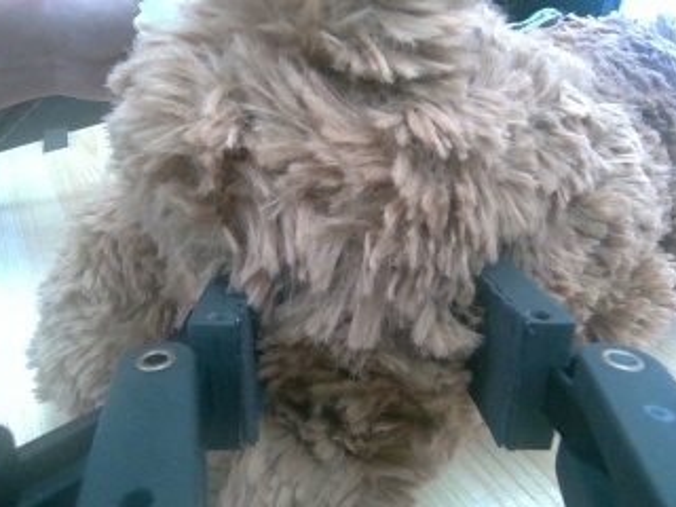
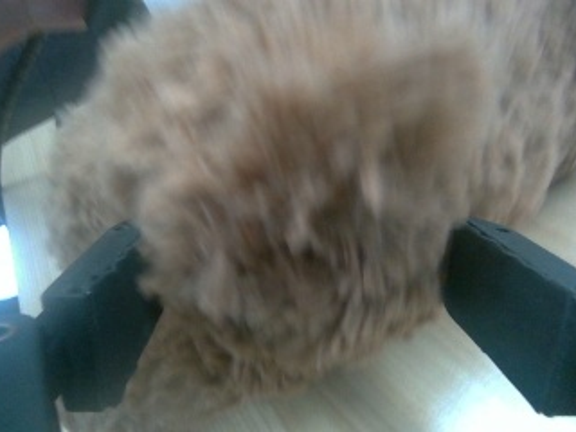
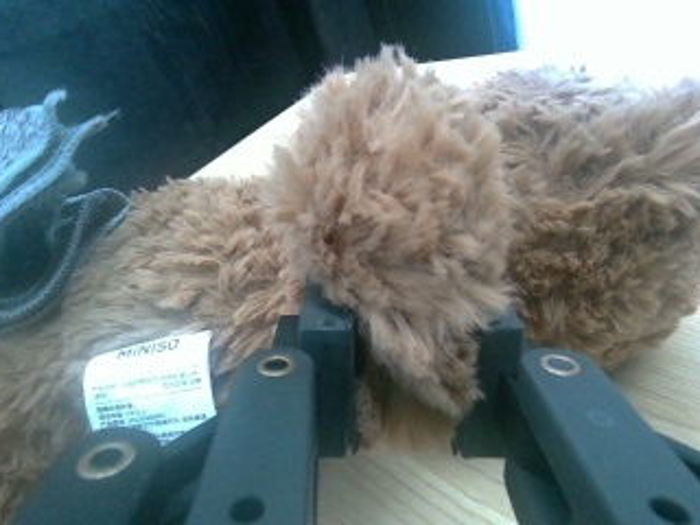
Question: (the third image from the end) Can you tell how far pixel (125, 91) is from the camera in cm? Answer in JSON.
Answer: {"estimate_cm": 9.0}

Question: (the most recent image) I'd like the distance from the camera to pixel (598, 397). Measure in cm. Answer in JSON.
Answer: {"estimate_cm": 6.7}

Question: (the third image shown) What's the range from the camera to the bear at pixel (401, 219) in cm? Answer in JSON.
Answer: {"estimate_cm": 8.2}

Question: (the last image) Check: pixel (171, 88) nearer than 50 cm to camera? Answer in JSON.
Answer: {"estimate": false}

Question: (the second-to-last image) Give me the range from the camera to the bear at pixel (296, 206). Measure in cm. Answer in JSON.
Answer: {"estimate_cm": 8.2}

